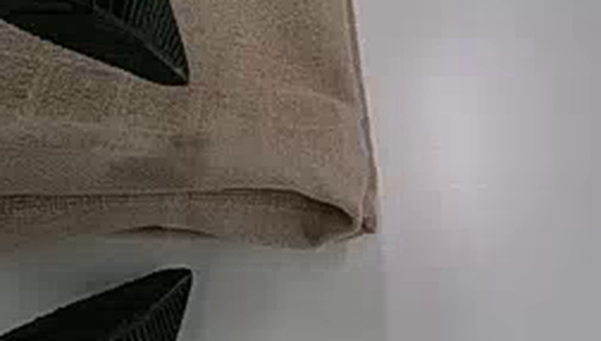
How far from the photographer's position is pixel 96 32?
162mm

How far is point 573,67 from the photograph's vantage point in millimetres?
359

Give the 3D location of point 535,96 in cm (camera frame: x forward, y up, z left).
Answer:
(32.9, 5.0, -15.8)

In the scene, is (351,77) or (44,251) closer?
(44,251)

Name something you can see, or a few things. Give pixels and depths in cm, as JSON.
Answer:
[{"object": "towel", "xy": [249, 44], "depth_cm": 25.4}]

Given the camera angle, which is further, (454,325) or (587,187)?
(587,187)

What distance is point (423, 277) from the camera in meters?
0.236

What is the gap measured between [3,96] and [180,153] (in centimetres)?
6.6

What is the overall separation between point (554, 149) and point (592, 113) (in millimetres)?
62

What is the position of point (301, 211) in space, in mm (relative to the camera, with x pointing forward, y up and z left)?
(224, -17, -1)

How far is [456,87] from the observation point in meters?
0.309

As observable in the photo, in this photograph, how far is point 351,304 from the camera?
22.0 centimetres

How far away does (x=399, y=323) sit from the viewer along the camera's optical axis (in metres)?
0.221

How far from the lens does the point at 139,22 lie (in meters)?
0.167

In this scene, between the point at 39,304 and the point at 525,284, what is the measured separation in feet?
0.693

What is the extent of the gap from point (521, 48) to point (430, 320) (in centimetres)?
22.2

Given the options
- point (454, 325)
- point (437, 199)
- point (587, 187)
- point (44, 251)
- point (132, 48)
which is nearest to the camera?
point (132, 48)

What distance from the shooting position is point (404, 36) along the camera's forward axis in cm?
31.7
